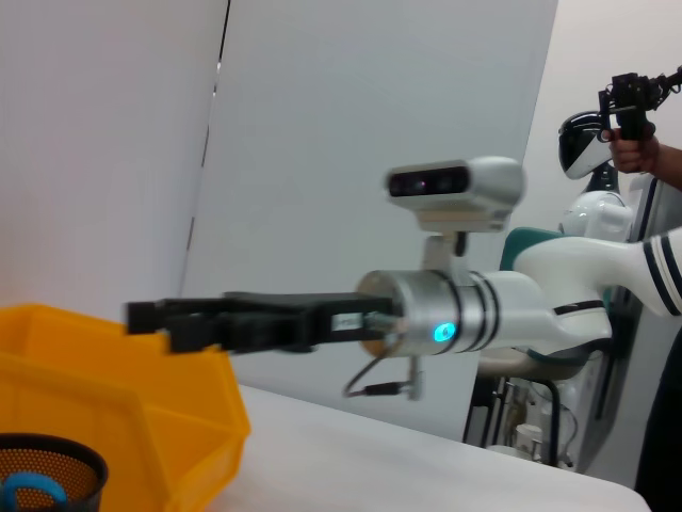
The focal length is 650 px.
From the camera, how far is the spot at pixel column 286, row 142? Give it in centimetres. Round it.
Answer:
83 cm
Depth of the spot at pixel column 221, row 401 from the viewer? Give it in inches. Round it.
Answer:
21 in
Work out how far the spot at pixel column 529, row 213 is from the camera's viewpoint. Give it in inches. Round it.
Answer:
95 in
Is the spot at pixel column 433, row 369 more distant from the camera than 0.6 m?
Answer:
yes
